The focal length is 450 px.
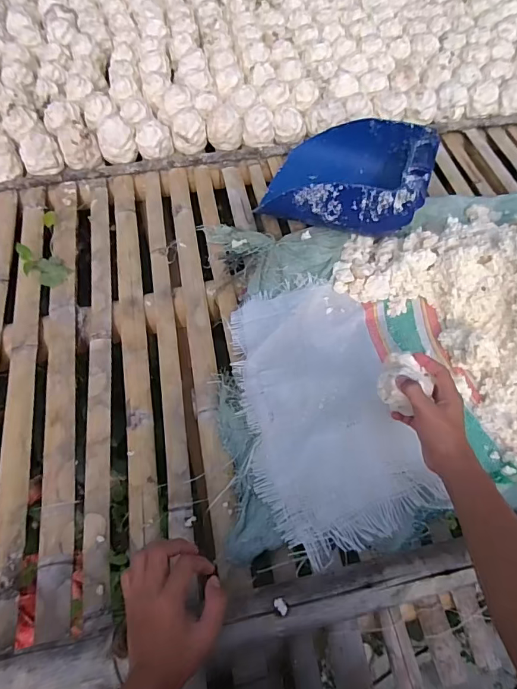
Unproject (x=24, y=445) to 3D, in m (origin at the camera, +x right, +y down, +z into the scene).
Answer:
(-0.364, 0.156, 0.691)

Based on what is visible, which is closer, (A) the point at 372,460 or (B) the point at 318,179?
(A) the point at 372,460

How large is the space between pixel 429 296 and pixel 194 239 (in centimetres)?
48.8

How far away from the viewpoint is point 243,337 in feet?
2.532

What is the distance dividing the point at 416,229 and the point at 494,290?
0.223 metres

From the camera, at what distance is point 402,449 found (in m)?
0.690

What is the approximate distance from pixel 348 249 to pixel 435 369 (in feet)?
1.247

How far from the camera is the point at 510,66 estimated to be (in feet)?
3.833

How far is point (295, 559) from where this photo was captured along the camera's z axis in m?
0.621

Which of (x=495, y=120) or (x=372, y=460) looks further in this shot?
(x=495, y=120)

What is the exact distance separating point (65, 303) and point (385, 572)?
2.287ft

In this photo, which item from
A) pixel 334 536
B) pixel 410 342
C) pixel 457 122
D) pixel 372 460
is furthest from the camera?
pixel 457 122

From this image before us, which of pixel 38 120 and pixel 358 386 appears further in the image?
pixel 38 120

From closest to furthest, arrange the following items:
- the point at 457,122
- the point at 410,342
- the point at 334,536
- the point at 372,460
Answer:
1. the point at 334,536
2. the point at 372,460
3. the point at 410,342
4. the point at 457,122

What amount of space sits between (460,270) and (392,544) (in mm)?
470

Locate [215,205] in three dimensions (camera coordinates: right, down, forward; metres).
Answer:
(-0.097, -0.313, 0.998)

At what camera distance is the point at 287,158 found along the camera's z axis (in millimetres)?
1053

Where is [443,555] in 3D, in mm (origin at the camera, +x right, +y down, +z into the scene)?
(229, 261, 550)

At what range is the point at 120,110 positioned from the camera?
3.403 ft

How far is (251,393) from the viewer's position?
2.242ft

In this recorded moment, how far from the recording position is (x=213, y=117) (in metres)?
1.029

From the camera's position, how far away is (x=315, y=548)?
591 millimetres

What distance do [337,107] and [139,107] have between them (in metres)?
0.463
